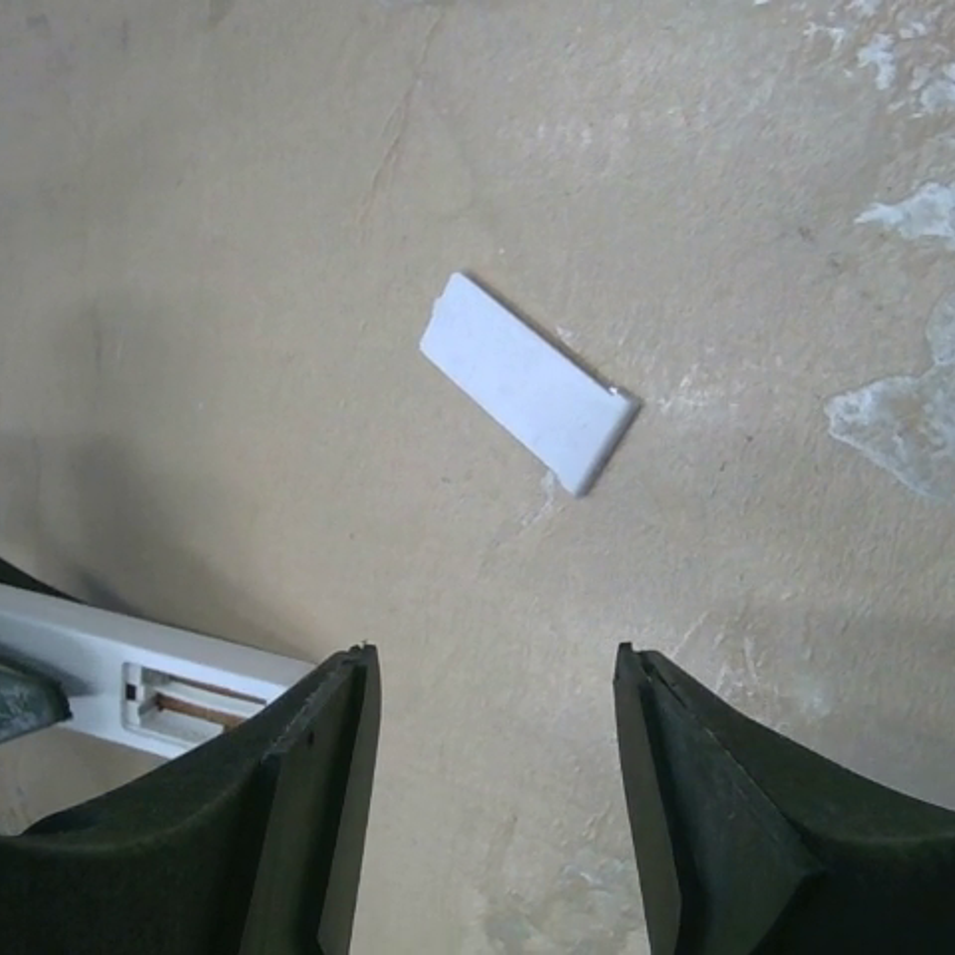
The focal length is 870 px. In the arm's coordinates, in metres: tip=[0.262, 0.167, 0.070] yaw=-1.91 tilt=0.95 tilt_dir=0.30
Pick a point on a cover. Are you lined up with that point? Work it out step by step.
Cover: at (528, 384)
Spot straight below the gripper: (668, 586)
Gap right in the picture ≈ -0.036 m
Gap up in the picture ≈ 0.045 m
Picture right, in the arm's axes = (cos(yaw), sin(yaw)) = (cos(-1.91), sin(-1.91)) = (-0.333, -0.943)
Picture up, in the arm's axes = (-sin(yaw), cos(yaw)) = (0.943, -0.333)
Move = gap right × picture right + gap up × picture up = -0.036 × (-0.333, -0.943) + 0.045 × (0.943, -0.333) = (0.054, 0.019) m
Target = tip + move = (0.262, 0.167) + (0.054, 0.019) = (0.316, 0.186) m
Distance to move = √(0.054² + 0.019²) = 0.057 m
Lined up (within 0.02 m)? 0.057 ≥ 0.02, so no
